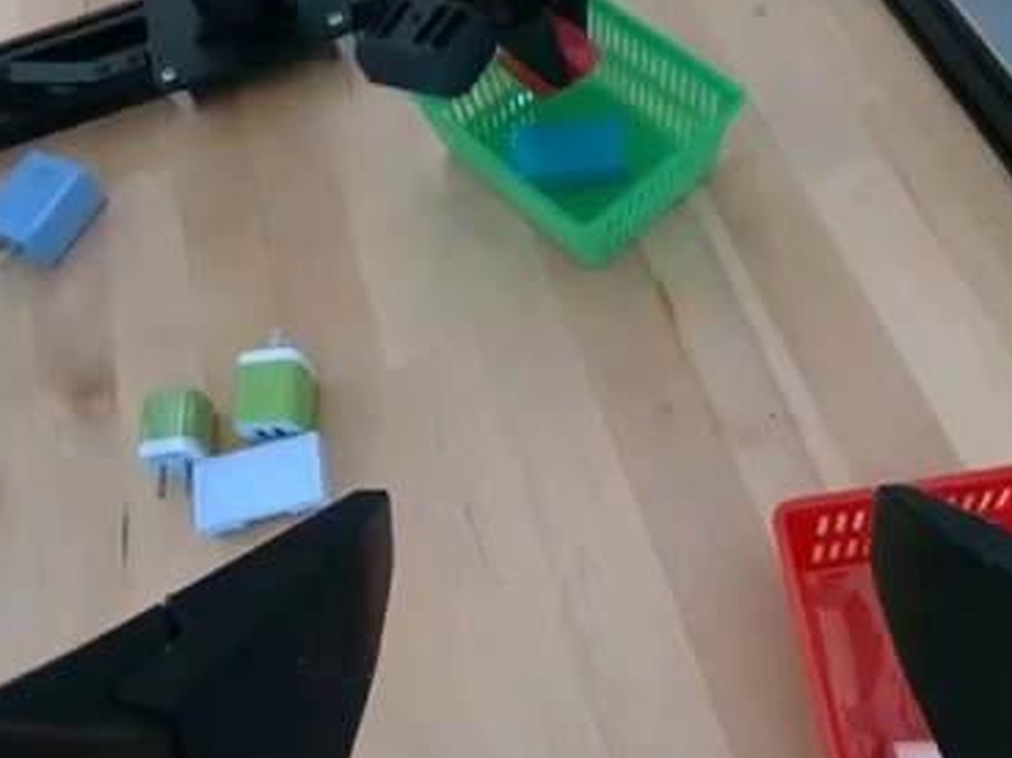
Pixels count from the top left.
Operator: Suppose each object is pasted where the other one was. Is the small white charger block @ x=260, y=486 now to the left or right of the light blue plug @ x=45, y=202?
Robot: Left.
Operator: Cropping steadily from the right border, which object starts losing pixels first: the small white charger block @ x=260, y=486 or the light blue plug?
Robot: The small white charger block.
